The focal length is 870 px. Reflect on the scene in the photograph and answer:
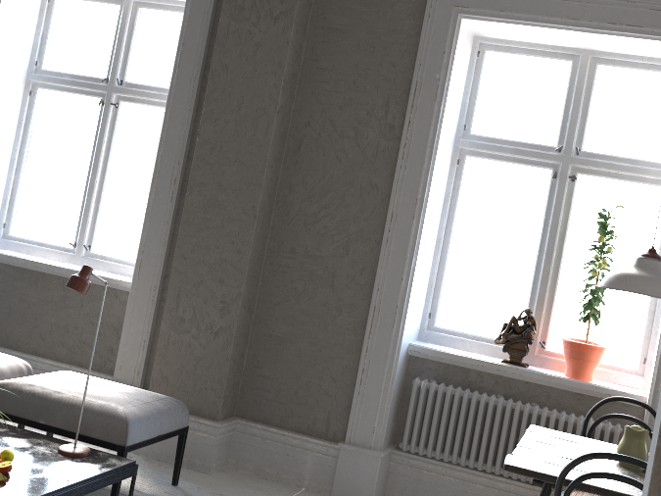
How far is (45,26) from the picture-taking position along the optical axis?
6202 mm

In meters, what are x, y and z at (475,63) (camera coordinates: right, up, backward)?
(0.87, 1.11, -5.13)

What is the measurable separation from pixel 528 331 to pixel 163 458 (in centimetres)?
219

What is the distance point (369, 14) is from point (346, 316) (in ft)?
5.71

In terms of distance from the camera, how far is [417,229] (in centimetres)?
480

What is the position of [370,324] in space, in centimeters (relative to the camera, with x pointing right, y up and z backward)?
(23, -43, -487)

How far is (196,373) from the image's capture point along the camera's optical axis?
16.5 feet

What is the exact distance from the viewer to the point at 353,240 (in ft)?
16.3

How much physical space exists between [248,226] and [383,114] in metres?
1.00

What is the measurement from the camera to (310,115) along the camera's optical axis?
507 cm

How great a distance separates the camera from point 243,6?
198 inches

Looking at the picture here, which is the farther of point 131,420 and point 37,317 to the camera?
point 37,317

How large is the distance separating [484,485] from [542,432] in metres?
0.98

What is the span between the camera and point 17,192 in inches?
245

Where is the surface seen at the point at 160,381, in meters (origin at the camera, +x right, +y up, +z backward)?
(-0.97, -0.76, -5.12)

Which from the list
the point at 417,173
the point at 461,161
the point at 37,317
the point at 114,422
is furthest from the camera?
the point at 37,317

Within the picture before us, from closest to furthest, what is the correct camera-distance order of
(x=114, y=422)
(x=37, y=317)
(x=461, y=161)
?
(x=114, y=422) → (x=461, y=161) → (x=37, y=317)

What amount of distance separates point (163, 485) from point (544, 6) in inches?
128

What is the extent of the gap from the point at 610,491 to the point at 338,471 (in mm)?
2008

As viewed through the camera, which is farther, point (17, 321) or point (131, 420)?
point (17, 321)

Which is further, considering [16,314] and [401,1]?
[16,314]

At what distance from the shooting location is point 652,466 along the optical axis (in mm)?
1223

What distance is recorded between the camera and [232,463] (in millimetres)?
5139
